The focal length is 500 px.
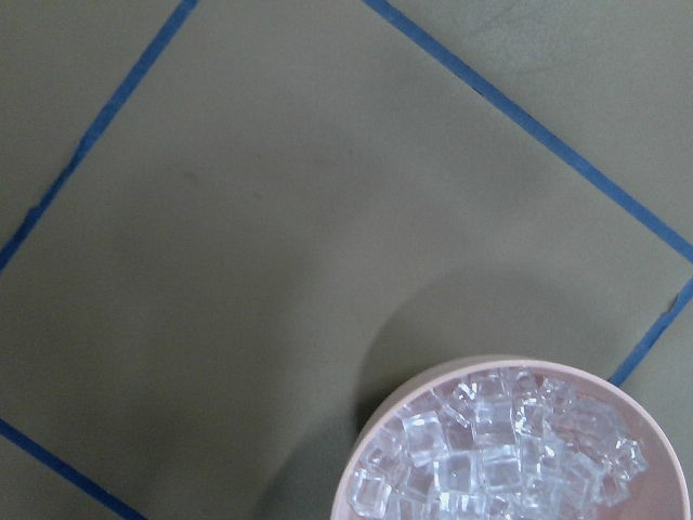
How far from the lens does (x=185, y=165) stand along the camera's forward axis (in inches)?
13.61

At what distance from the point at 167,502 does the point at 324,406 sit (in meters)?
0.135

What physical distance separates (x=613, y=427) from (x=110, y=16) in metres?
0.417

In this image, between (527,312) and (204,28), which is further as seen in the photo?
(527,312)

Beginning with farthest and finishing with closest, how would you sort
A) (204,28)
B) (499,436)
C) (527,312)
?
(527,312) > (204,28) > (499,436)

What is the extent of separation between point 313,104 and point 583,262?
22.2 cm

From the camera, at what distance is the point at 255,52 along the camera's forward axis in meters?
0.341

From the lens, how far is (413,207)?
0.352 m

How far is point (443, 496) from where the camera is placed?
31.4cm

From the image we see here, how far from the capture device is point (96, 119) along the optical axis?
0.342 metres

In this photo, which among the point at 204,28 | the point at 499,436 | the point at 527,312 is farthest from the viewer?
the point at 527,312

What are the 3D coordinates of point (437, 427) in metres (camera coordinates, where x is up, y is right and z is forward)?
(-0.101, 0.054, 0.300)

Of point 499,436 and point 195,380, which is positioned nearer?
point 499,436

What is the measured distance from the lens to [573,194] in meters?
0.355

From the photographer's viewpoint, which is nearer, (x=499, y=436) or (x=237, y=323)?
(x=499, y=436)

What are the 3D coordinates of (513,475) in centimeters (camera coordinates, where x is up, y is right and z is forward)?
(-13.4, 10.2, 30.9)

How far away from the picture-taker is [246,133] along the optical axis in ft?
1.132

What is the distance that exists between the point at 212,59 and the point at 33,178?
148 mm

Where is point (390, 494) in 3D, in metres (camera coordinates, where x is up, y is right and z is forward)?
(-0.153, 0.027, 0.323)

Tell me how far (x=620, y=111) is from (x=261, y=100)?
0.251 m

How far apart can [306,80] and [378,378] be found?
0.215m

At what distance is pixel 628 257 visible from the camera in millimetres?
360

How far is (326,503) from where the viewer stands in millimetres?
367
